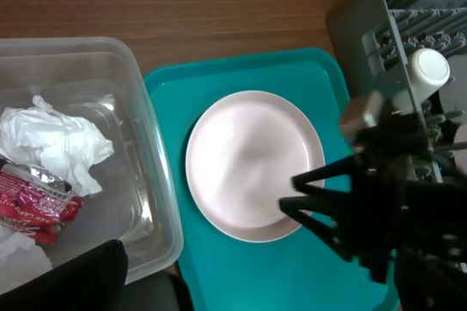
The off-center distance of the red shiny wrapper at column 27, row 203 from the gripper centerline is 19 cm to the left.
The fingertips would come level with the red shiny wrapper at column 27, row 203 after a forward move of 12 cm.
